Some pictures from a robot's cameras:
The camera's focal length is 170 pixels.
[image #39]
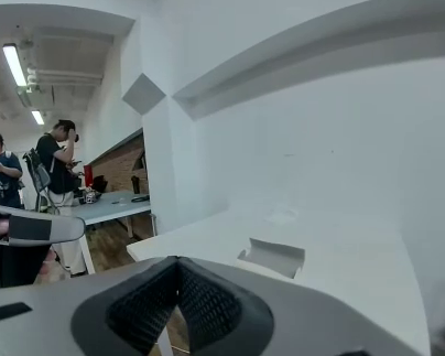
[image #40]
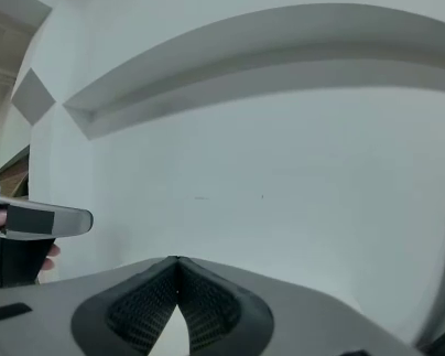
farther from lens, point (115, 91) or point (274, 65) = Point (115, 91)
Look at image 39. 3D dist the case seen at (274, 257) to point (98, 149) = 3431 millimetres
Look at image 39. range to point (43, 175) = 928 millimetres
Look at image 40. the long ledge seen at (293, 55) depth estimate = 444 millimetres
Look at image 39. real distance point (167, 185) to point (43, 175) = 1194 millimetres
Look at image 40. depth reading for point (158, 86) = 547 millimetres
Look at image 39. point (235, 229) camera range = 680 millimetres
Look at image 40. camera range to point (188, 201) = 511 millimetres
